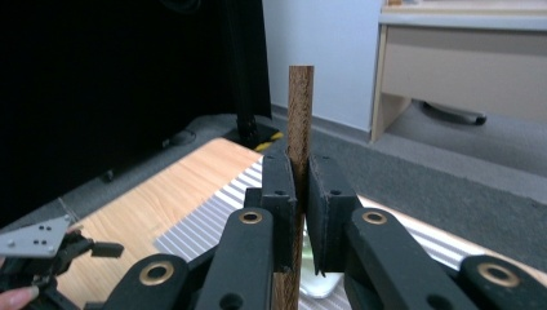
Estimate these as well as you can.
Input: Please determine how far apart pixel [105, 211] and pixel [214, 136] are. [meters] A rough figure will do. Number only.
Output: 1.4
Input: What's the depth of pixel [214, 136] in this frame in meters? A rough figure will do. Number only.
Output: 1.9
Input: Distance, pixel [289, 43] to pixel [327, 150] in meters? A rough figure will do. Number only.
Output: 0.7
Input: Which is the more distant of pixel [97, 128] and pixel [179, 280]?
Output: pixel [97, 128]
